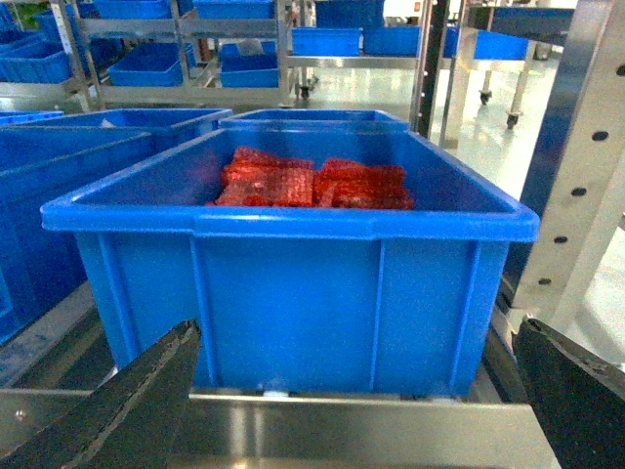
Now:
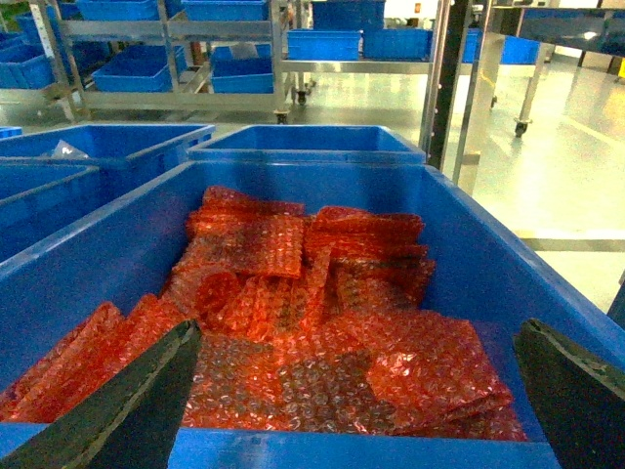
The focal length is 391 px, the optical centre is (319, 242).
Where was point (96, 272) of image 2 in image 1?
[173, 188]
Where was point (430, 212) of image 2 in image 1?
[410, 164]
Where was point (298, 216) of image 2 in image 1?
[308, 169]
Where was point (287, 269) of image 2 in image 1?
[302, 198]
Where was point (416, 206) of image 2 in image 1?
[401, 164]
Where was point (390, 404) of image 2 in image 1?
hidden
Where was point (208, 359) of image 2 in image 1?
hidden
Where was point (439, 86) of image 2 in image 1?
[425, 73]
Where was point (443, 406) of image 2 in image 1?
hidden
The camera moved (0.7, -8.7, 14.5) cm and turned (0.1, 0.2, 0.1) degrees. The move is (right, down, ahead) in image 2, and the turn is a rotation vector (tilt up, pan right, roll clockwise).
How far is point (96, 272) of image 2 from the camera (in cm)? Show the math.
Match in image 1: (173, 188)
Lens distortion: small
With the camera's turn undone = (173, 188) rotated by (-0.1, -0.2, -0.1) degrees = (171, 189)
Disparity in y = 189 - 272 = -83 px
Pixels from centre = 189 - 242 = -53 px
Depth = (focal length * move down - pixels from centre * move ahead) / disparity = (391 * (-8.7) - (-53) * 14.5) / (-83) = (-3401.7 - (-768.5)) / (-83) = -2633.2 / (-83) = 31.7 cm
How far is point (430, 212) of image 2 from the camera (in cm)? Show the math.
Match in image 1: (410, 164)
Lens distortion: small
With the camera's turn undone = (410, 164) rotated by (-0.1, -0.2, -0.1) degrees = (408, 165)
Disparity in y = 165 - 212 = -47 px
Pixels from centre = 165 - 242 = -77 px
Depth = (focal length * move down - pixels from centre * move ahead) / disparity = (391 * (-8.7) - (-77) * 14.5) / (-47) = (-3401.7 - (-1116.5)) / (-47) = -2285.2 / (-47) = 48.6 cm
